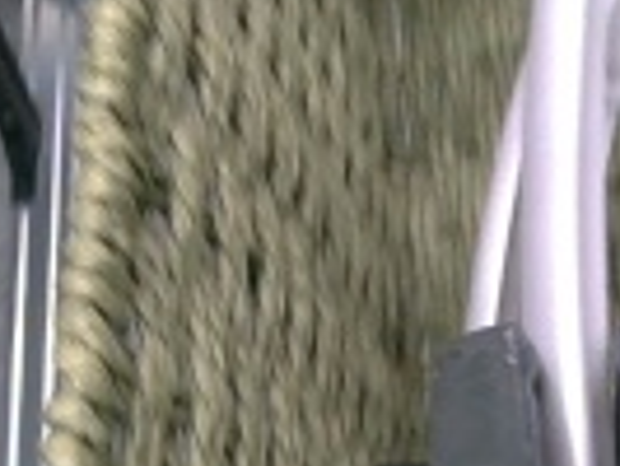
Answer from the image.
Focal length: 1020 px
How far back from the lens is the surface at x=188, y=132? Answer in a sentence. The estimated depth of the surface at x=188, y=132 from the camera is 149 mm.
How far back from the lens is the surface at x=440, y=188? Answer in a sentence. The estimated depth of the surface at x=440, y=188 from the camera is 247 mm.
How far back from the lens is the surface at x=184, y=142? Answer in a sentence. The estimated depth of the surface at x=184, y=142 from the camera is 147 mm.
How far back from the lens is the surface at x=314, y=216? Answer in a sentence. The estimated depth of the surface at x=314, y=216 from the camera is 188 mm.
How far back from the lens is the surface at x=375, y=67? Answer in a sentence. The estimated depth of the surface at x=375, y=67 from the camera is 261 mm.
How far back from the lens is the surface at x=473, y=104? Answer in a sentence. The estimated depth of the surface at x=473, y=104 from the camera is 255 mm.
